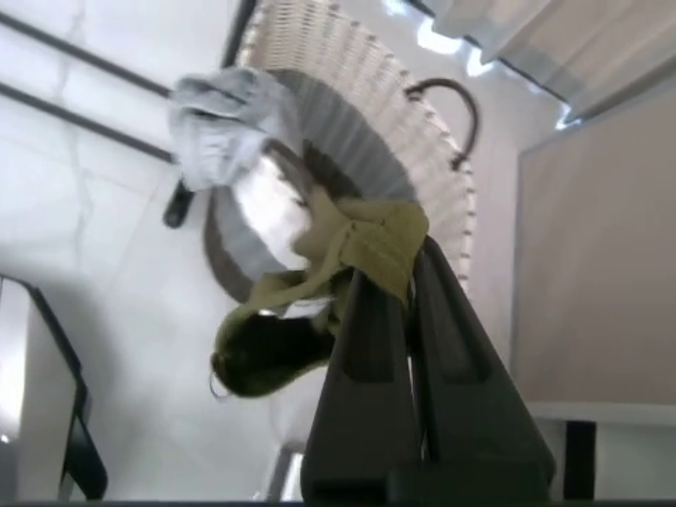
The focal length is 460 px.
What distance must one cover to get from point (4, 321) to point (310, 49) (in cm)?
59.6

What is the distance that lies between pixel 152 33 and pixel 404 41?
0.706m

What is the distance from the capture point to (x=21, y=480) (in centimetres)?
54.9

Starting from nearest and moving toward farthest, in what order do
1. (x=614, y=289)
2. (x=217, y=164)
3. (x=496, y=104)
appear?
(x=217, y=164) < (x=614, y=289) < (x=496, y=104)

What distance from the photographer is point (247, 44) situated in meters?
0.606

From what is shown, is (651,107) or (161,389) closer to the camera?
(161,389)

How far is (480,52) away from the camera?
1445mm

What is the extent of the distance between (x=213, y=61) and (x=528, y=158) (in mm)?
948

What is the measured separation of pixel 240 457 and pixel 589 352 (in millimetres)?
787

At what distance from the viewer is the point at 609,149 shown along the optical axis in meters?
1.164

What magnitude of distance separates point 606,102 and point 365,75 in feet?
3.597

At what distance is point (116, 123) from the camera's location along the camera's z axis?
0.968 m

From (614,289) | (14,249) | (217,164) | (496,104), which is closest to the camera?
(217,164)

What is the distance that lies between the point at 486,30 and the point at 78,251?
1274 mm

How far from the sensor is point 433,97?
1.339 meters

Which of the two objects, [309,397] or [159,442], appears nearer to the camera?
[159,442]

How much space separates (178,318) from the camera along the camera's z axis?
91.4 centimetres

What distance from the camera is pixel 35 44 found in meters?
0.949

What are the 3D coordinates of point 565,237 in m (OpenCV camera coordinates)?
(0.597, -0.042, 1.181)

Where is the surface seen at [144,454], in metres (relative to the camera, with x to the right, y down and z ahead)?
(-0.348, 0.362, 0.837)

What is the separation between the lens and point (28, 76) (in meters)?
0.927

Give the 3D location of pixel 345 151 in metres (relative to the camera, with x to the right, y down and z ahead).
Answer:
(0.016, -0.201, 0.912)

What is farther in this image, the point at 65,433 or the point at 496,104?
the point at 496,104
